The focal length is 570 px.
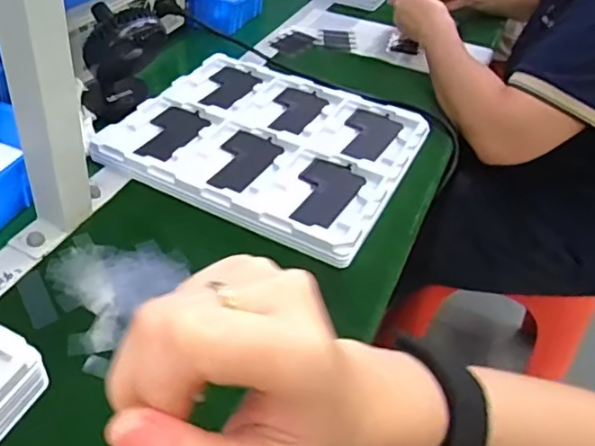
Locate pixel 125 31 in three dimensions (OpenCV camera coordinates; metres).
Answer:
(-0.195, -0.218, 0.615)

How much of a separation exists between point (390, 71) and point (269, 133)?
0.932 ft

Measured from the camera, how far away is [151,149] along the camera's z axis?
62.2cm

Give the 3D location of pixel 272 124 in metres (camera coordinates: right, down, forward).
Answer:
(-0.033, -0.121, 0.689)

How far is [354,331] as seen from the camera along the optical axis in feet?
1.644

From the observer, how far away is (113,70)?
2.106 ft

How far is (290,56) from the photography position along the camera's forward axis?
874 millimetres

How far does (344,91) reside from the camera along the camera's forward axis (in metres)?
0.762

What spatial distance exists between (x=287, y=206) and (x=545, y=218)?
45.2 centimetres

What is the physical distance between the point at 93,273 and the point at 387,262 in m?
0.273

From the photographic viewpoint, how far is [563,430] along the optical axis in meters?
0.322

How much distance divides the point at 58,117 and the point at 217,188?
177mm

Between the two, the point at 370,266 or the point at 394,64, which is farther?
the point at 394,64

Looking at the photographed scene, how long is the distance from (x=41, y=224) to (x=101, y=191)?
0.075 meters

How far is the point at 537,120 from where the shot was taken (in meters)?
0.701

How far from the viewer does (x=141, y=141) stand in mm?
630

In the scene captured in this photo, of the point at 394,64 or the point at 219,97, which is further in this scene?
the point at 394,64

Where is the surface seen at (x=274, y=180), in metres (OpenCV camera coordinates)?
(-0.027, -0.047, 0.615)

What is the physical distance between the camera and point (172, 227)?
1.832ft

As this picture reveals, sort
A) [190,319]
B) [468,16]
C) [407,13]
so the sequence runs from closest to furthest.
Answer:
1. [190,319]
2. [407,13]
3. [468,16]

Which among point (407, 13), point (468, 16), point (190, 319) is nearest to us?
point (190, 319)

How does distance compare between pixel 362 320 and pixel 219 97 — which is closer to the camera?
pixel 362 320

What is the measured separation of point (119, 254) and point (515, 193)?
0.579m
